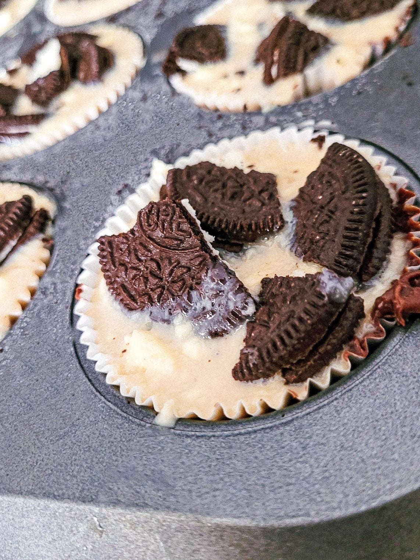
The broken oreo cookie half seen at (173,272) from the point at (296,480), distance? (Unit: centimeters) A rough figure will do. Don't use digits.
Five centimetres.
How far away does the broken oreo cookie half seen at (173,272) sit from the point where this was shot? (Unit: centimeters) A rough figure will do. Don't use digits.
Sixteen centimetres.
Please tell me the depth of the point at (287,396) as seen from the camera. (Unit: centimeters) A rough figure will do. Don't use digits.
Fourteen centimetres.
